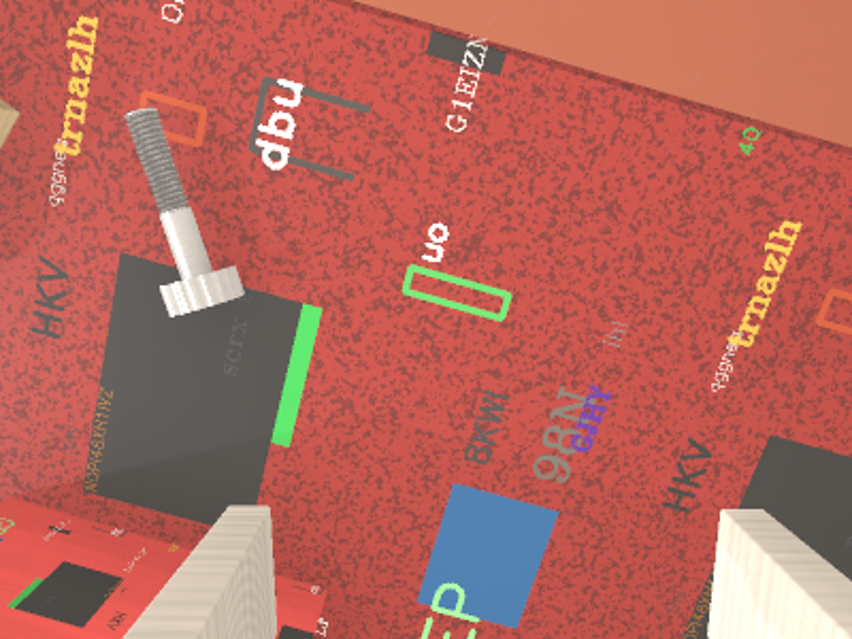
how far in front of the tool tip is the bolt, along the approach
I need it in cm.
6.8cm

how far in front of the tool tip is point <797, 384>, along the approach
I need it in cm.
8.0cm

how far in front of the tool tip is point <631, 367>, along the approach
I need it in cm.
8.0cm

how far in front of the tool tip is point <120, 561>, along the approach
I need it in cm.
6.8cm

